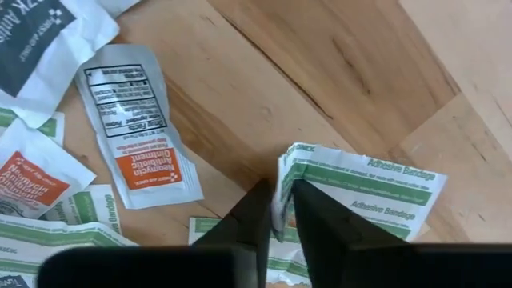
- Asked which side of the orange-labelled packet at pixel (136, 127) the green-and-white adhesive bandage strip at pixel (360, 188) is on, which answer would be the truth, right or left?
[A] left
[B] right
- [B]
- When the orange-labelled packet at pixel (136, 127) is spotted before the green-and-white adhesive bandage strip at pixel (360, 188) during a straight side-to-side glance across the photo, toward which side, left or right, is the glance moving?
[A] left
[B] right
- [B]
